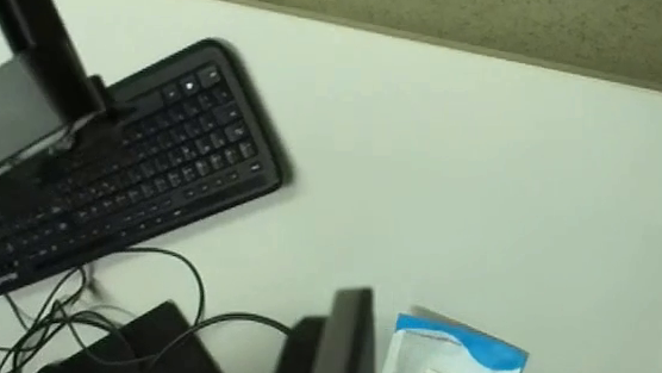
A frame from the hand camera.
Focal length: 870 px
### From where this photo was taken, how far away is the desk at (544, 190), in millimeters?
approx. 801 mm

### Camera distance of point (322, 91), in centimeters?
approx. 88.4 cm

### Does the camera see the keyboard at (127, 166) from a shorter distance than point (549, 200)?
no

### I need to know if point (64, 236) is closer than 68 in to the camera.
yes

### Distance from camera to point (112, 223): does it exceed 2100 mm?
no

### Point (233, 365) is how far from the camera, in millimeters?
approx. 1064 mm

